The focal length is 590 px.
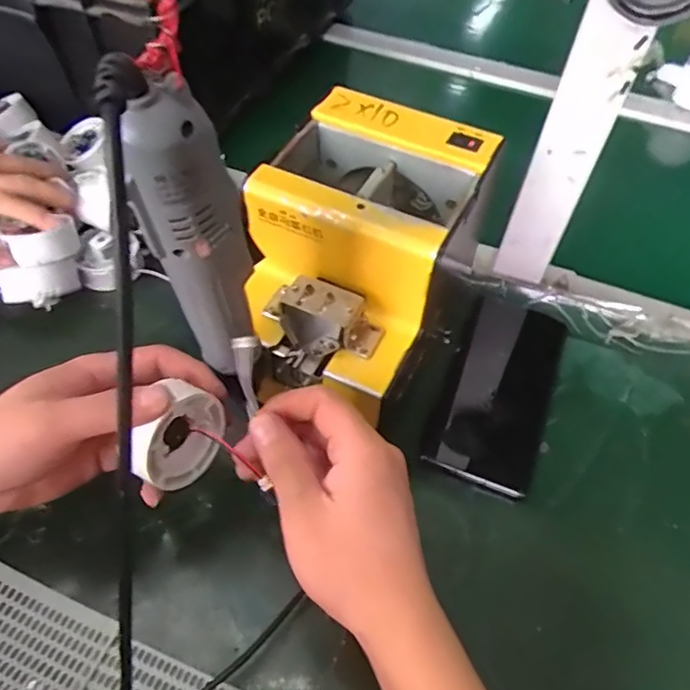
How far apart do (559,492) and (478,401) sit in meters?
0.243

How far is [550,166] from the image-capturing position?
1.349 feet

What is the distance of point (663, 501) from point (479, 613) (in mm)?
147

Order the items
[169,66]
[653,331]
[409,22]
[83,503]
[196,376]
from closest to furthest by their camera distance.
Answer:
[169,66] < [196,376] < [83,503] < [653,331] < [409,22]

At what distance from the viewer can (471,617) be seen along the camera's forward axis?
13.72 inches

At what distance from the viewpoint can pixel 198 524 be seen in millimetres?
372

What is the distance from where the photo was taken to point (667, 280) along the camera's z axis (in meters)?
0.798

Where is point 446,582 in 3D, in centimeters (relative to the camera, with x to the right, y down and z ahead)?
(6.3, 14.7, 36.4)

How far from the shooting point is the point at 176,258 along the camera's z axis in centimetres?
25.4

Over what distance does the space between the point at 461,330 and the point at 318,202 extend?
0.200 m

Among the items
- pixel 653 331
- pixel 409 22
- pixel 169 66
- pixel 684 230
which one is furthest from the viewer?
pixel 409 22

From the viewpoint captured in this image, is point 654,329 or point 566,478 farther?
point 654,329

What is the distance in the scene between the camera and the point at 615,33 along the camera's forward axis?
33.4cm

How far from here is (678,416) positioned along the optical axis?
1.419ft

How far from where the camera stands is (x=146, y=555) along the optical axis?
358mm

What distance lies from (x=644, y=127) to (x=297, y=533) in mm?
708

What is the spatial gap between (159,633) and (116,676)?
0.028m

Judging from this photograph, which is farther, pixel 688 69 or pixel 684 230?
pixel 684 230

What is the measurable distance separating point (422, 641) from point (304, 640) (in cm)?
9.8

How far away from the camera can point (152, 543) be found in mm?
362

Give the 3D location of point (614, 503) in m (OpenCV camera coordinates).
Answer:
(0.178, 0.104, 0.388)

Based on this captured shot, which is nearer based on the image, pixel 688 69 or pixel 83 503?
pixel 83 503

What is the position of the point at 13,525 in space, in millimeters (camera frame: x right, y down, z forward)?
(-200, 109, 355)
